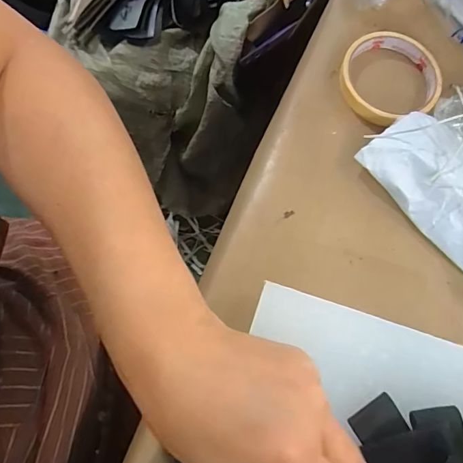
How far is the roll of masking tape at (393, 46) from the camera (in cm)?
36.8
